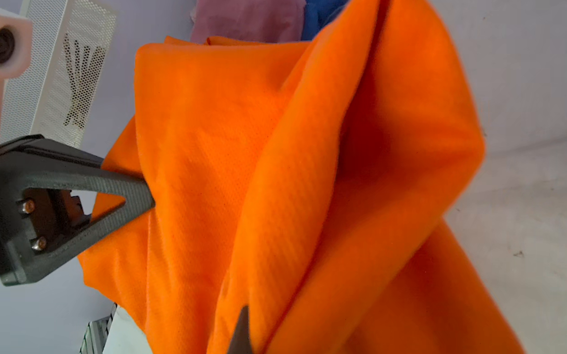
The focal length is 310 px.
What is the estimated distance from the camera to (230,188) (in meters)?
0.143

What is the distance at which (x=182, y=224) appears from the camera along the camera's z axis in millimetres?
149

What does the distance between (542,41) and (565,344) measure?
138mm

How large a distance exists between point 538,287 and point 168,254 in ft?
0.591

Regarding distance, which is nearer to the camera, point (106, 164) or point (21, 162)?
point (21, 162)

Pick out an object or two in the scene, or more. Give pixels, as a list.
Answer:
- blue t-shirt (324, 1)

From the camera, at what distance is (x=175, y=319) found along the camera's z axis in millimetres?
151

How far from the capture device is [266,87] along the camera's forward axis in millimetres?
123

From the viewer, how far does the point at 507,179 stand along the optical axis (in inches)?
6.73

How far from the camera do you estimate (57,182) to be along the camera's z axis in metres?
0.155

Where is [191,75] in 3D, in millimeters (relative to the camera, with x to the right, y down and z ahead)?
(-43, -44, 137)

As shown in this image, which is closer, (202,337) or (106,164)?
(202,337)

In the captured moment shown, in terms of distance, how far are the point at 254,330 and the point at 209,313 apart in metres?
0.090

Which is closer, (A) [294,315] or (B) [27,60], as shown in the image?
(A) [294,315]

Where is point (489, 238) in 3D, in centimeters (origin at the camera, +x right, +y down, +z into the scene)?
(11.0, 3.0, 17.4)

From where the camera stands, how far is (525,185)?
0.165m

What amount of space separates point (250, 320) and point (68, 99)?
0.416 meters

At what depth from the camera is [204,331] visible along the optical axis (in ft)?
0.499
